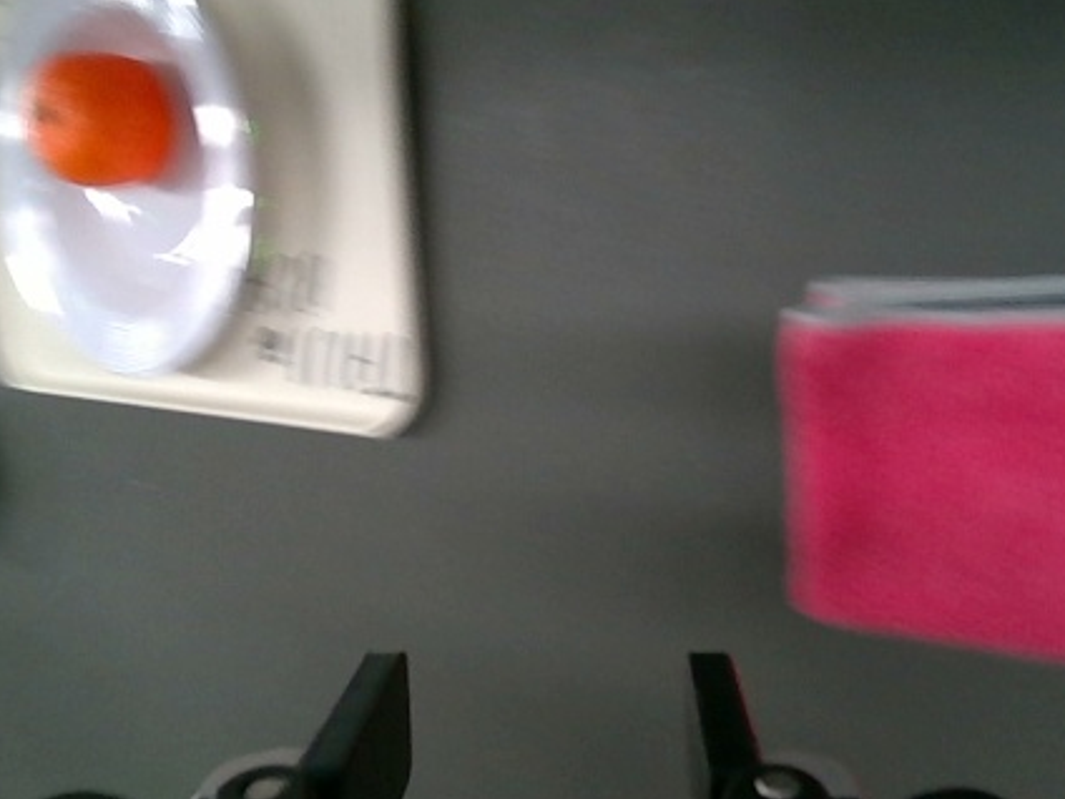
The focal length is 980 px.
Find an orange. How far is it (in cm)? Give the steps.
Location: (96, 109)
Opposite edges: (100, 54), (100, 184)
Size in the image = 184 - 54 = 130 px
Actual size ≈ 6.4 cm
Distance from the camera = focal length * actual size / size in the image = 980 * 6.4 / 130 = 48.2 cm
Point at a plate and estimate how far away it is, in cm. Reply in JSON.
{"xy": [136, 265], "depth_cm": 55.2}
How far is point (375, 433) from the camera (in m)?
0.471
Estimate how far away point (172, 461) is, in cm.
57.4
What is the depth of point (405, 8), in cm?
42.3
